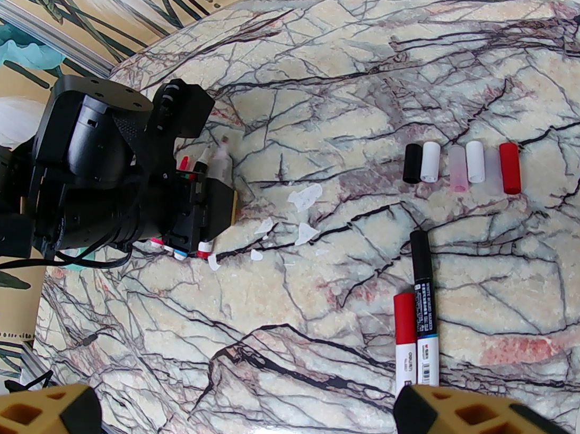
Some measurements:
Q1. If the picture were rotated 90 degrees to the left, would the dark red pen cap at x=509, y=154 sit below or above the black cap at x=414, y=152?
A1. above

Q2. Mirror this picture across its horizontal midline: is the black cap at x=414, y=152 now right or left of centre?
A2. right

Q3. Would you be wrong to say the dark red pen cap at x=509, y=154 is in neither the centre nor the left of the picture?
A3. no

